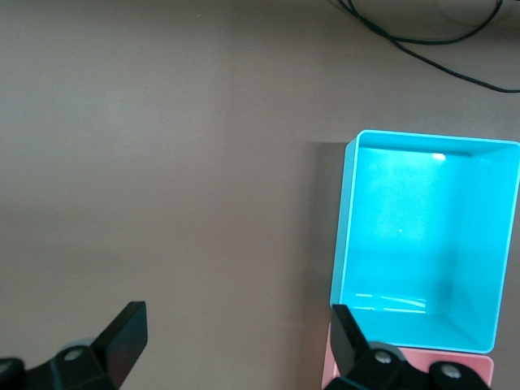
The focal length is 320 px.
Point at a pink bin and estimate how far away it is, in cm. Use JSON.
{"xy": [419, 357], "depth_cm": 57.3}
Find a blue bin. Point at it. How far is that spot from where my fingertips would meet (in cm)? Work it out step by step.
Where the fingertips would meet: pixel (241, 310), depth: about 16.4 cm
Blue bin: pixel (428, 201), depth: about 55.4 cm
Ahead = object depth - fingertip depth = 55.4 - 16.4 = 39.0 cm
Right of the fingertips: about 30.6 cm
Down from the fingertips: about -5.1 cm
Distance = sqrt(ahead^2 + right^2 + down^2) = sqrt(39.0^2 + 30.6^2 + (-5.1)^2) = 49.8 cm
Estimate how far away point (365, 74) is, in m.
0.54
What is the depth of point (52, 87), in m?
0.55
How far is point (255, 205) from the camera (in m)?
0.56
